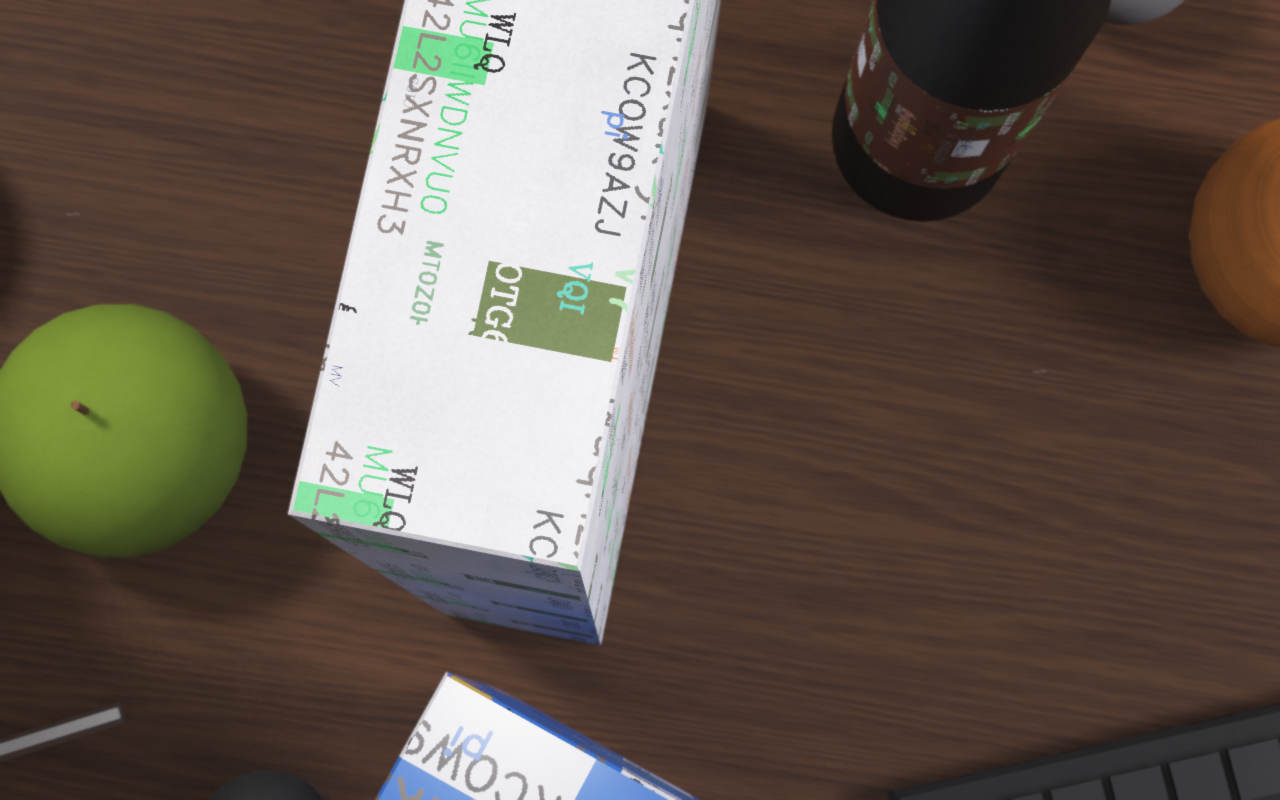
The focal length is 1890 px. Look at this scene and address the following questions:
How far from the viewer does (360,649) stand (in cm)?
60.6

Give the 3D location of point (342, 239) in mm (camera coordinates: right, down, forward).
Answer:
(-99, -54, 629)

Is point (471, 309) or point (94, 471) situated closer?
point (471, 309)

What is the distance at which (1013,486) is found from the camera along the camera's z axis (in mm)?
617

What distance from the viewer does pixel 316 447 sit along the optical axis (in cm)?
32.4

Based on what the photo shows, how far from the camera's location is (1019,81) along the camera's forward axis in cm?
49.6

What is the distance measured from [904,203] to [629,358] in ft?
0.898

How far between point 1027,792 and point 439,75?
0.346 meters

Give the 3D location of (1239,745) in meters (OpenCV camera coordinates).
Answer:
(0.187, 0.108, 0.590)

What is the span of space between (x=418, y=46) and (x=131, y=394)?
246mm

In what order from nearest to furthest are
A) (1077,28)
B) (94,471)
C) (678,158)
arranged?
1. (678,158)
2. (1077,28)
3. (94,471)

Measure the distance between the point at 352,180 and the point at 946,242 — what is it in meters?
0.200

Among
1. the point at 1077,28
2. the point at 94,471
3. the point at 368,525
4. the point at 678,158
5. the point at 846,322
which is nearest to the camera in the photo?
the point at 368,525

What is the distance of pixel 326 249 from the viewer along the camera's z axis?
0.629 metres

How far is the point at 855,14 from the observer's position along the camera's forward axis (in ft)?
2.114

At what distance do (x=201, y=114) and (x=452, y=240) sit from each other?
0.334 meters

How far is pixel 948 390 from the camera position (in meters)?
0.622

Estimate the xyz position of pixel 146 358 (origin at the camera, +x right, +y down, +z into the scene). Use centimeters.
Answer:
(-14.5, -1.2, 55.5)

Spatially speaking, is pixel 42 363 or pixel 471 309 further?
pixel 42 363

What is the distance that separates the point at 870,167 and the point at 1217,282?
0.373 feet

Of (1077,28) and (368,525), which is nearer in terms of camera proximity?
(368,525)

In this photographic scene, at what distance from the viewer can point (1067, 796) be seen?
1.914ft

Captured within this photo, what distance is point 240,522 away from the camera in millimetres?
613
